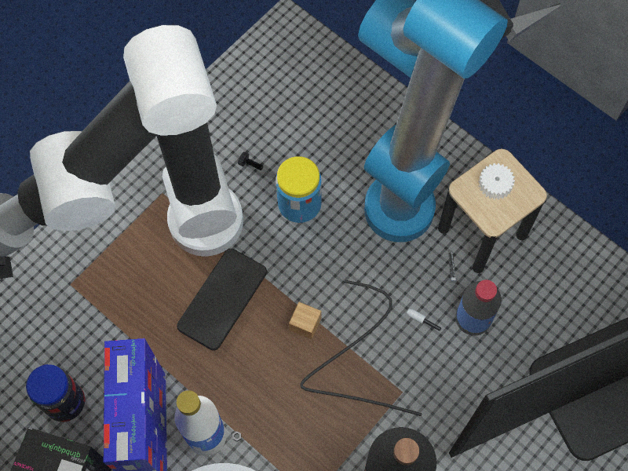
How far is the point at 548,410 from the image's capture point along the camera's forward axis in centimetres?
143.7

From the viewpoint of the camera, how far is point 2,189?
2.716 metres

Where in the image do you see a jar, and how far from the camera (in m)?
(55, 392), 1.450 m

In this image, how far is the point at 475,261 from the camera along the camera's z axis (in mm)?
1610

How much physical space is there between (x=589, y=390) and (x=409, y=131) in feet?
1.462

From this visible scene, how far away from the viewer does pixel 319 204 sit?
1.654 metres

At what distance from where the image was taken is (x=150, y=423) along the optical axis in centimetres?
139.1

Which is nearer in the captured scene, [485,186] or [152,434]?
[152,434]

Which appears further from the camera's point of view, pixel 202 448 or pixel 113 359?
pixel 202 448

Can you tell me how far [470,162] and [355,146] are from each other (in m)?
0.195

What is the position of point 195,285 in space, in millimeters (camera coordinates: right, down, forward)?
(-189, 80, 1633)

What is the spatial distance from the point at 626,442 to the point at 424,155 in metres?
0.533

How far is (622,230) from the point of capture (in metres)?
2.656

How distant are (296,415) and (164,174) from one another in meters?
0.421

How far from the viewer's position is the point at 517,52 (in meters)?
2.861

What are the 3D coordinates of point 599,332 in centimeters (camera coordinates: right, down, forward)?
(44.5, 15.1, 158.8)

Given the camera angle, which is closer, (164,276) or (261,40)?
(164,276)

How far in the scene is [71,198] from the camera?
129.6cm
